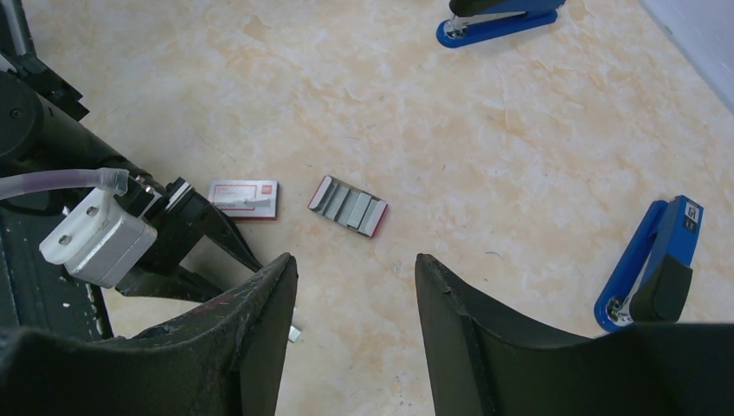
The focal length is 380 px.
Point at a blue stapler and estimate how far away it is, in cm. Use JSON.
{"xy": [643, 296], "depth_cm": 31.4}
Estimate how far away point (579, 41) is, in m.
0.454
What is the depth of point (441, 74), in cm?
43.5
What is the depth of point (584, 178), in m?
0.401
